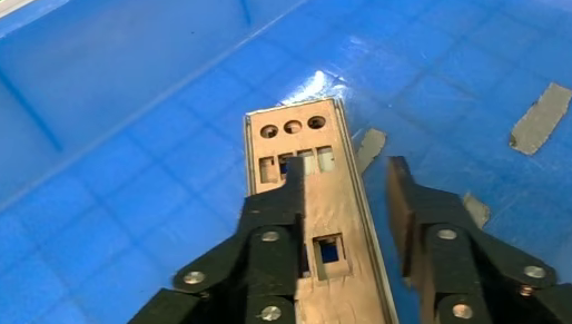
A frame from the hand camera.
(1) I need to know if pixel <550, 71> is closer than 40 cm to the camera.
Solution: yes
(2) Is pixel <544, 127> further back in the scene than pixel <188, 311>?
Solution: yes
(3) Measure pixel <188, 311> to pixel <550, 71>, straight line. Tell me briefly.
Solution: Approximately 21.6 cm.
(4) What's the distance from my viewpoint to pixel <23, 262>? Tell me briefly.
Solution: Maybe 21.7 cm.
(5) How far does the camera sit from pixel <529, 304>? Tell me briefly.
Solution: 9.6 cm or so.
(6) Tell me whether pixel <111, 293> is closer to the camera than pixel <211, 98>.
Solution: yes
